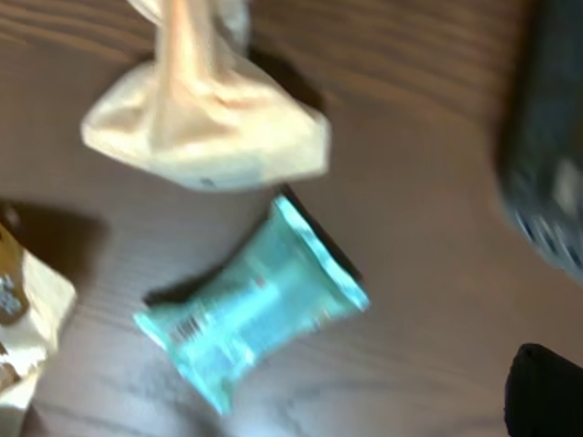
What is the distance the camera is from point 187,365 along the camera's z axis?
0.31 m

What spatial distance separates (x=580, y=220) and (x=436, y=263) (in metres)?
0.12

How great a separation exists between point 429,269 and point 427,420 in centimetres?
11.0

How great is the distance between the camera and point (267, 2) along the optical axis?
1.025 ft

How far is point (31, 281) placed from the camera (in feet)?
0.92

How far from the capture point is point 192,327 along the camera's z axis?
0.987 ft

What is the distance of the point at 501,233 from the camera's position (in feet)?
1.16

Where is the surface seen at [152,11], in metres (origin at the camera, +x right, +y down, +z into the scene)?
(-0.083, -0.124, 0.285)

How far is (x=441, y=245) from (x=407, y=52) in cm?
12.9

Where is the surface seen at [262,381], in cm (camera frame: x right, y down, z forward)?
(-2.2, 11.4, 35.1)

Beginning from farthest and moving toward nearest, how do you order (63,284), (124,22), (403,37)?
1. (403,37)
2. (124,22)
3. (63,284)

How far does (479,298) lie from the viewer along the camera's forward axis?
359mm

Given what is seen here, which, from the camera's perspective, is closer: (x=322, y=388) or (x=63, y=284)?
(x=63, y=284)

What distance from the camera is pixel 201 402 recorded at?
349mm

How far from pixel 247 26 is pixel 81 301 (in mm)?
215

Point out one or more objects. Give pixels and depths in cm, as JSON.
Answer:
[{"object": "teal packet", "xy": [251, 309], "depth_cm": 30.1}]

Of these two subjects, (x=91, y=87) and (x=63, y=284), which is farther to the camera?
(x=91, y=87)

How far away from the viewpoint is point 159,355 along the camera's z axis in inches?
13.37
